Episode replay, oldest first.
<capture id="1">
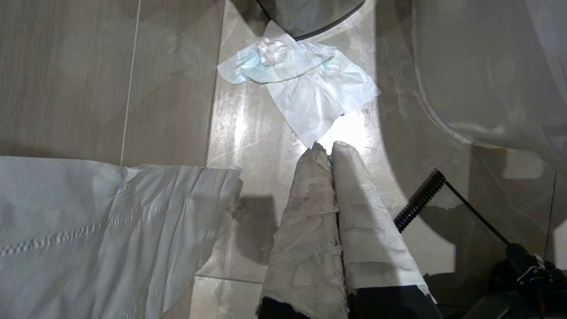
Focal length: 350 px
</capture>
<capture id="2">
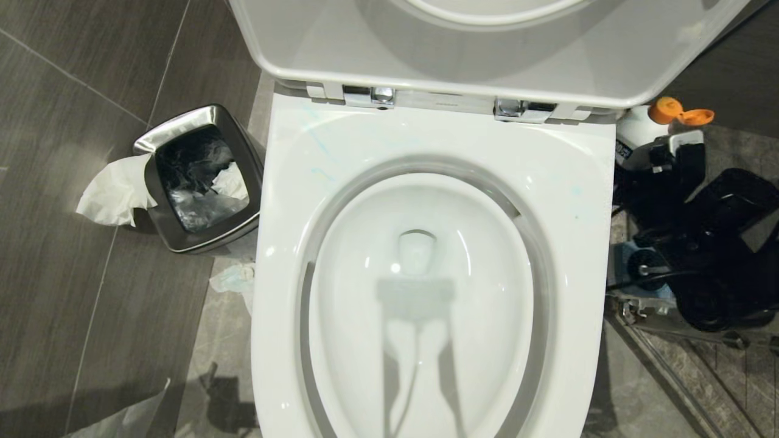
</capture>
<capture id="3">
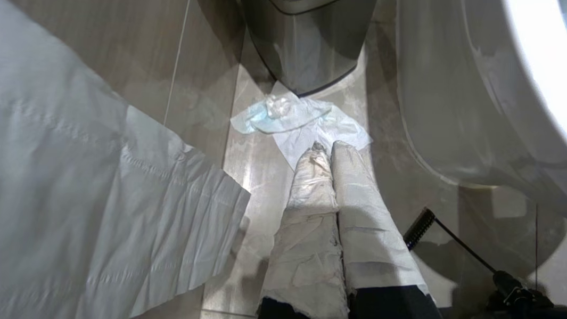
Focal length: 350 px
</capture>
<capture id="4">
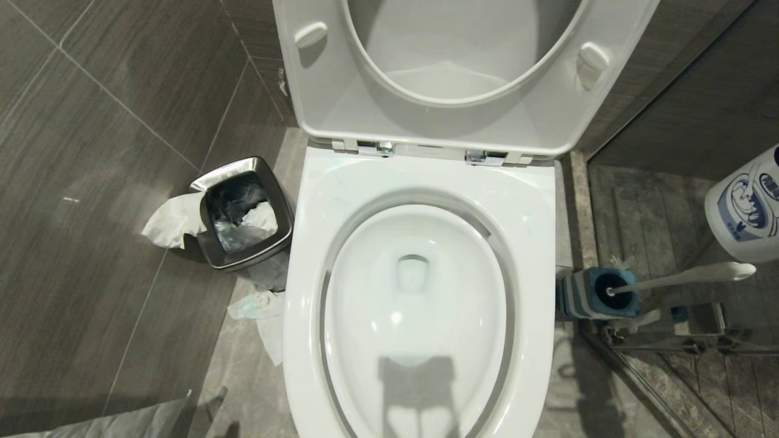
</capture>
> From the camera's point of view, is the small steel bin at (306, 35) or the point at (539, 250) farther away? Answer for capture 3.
The point at (539, 250)
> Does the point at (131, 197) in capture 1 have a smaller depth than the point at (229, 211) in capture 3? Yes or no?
Yes
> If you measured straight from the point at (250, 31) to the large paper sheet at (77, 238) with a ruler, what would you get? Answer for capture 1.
~55.9 centimetres
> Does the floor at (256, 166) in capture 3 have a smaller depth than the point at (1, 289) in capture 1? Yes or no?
No
